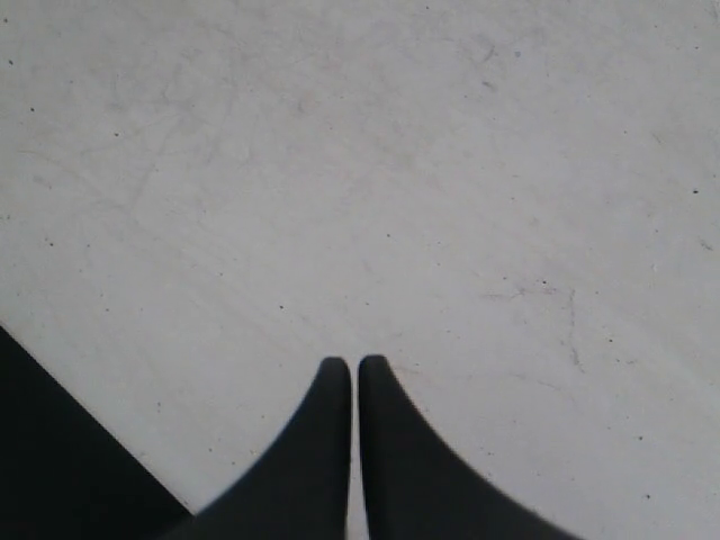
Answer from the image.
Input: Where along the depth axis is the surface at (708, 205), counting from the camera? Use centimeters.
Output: About 36.5 centimeters
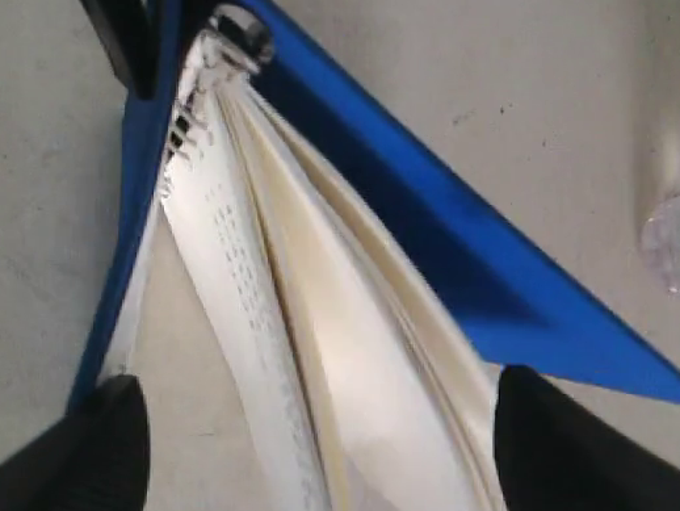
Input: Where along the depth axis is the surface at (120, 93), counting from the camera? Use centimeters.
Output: About 29.9 centimeters
